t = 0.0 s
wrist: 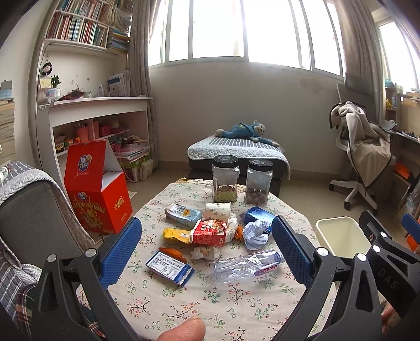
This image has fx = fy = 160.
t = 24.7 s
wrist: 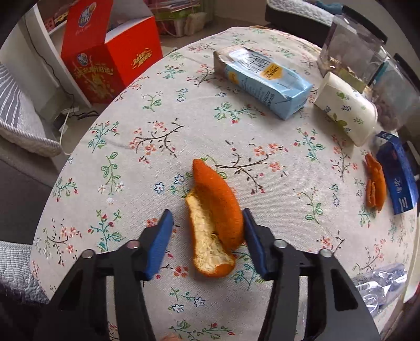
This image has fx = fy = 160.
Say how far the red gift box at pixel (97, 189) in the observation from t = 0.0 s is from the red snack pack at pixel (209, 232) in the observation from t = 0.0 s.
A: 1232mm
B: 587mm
B: 587mm
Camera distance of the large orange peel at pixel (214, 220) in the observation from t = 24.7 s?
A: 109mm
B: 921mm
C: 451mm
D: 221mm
A: 109mm
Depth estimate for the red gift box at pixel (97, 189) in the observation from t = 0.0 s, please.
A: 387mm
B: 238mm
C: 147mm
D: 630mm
D: 630mm
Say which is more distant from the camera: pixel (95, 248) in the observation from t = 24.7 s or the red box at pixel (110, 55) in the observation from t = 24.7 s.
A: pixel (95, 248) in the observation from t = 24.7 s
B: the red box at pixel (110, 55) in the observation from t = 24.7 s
B: the red box at pixel (110, 55) in the observation from t = 24.7 s
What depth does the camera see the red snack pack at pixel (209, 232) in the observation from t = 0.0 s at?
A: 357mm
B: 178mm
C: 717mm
A: 357mm
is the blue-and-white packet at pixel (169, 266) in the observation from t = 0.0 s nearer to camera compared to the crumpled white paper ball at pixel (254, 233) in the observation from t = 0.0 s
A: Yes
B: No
A: Yes
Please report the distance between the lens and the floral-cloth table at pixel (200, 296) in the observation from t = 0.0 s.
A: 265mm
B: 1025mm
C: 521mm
A: 265mm
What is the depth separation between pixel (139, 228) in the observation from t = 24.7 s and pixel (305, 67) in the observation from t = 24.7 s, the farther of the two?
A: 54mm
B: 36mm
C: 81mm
C: 81mm
